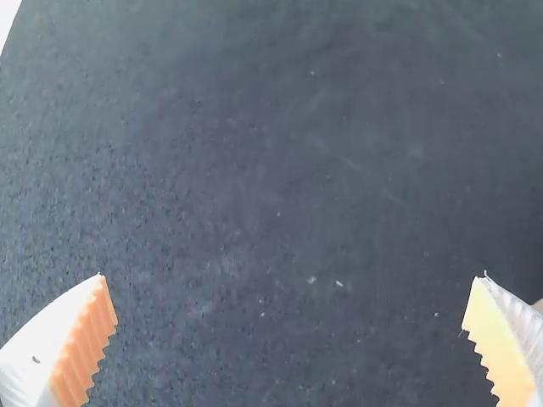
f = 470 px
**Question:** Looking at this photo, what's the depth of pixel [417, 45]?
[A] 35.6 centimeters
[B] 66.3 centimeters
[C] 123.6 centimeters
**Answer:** [A] 35.6 centimeters

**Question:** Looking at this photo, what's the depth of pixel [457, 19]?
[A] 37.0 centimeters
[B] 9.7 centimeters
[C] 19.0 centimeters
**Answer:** [A] 37.0 centimeters

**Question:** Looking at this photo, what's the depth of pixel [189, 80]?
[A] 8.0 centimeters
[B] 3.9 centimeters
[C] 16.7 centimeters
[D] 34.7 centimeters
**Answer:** [D] 34.7 centimeters

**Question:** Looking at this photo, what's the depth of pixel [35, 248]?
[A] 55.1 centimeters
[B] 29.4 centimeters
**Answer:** [B] 29.4 centimeters

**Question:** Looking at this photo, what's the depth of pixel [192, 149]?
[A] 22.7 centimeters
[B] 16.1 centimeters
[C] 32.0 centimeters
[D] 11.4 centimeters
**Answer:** [C] 32.0 centimeters

